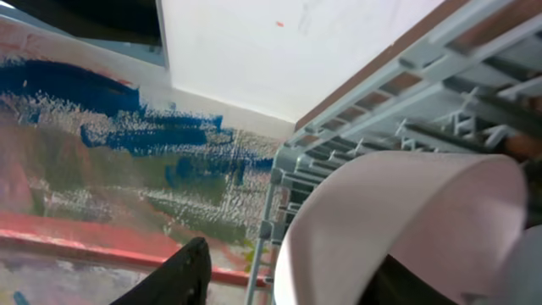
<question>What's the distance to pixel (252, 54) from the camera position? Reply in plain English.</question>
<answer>The camera is separated from pixel (252, 54) by 514 millimetres.</answer>
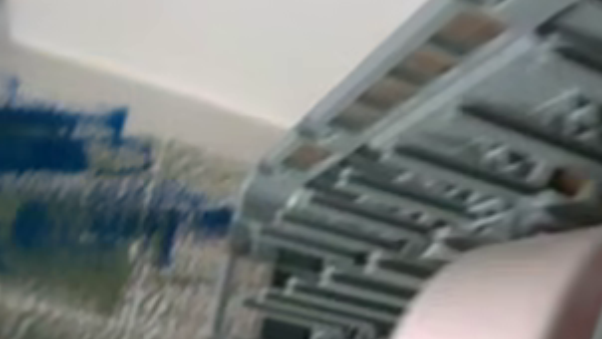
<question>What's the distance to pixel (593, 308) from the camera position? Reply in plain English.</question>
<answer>The camera is separated from pixel (593, 308) by 121 millimetres.</answer>
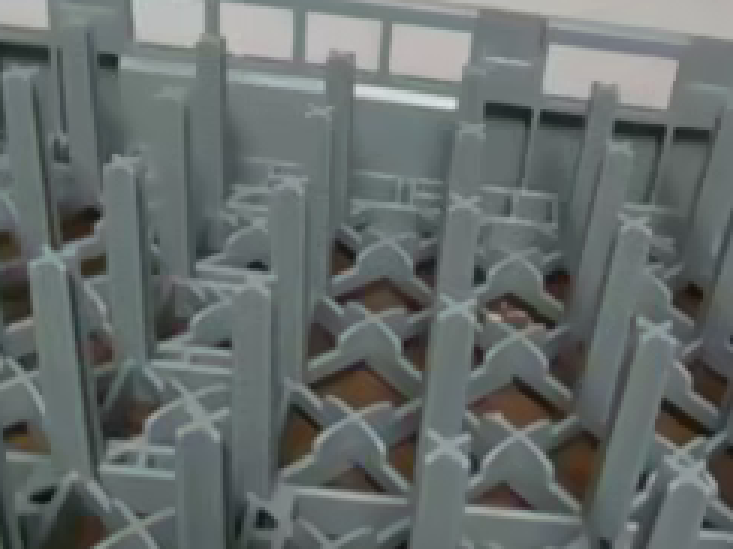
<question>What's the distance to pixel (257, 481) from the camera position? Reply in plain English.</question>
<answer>The camera is separated from pixel (257, 481) by 297 millimetres.</answer>
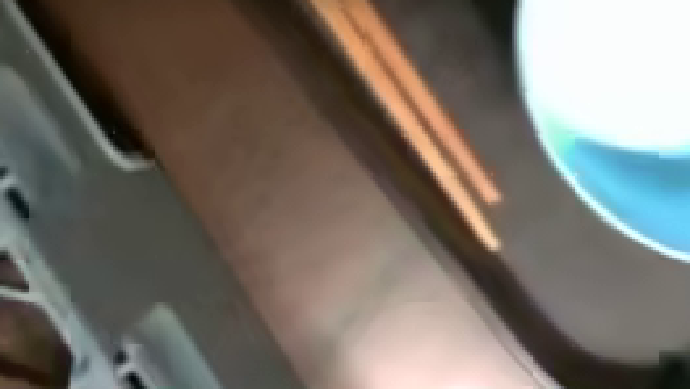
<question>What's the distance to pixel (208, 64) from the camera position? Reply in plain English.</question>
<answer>The camera is separated from pixel (208, 64) by 263 millimetres.</answer>
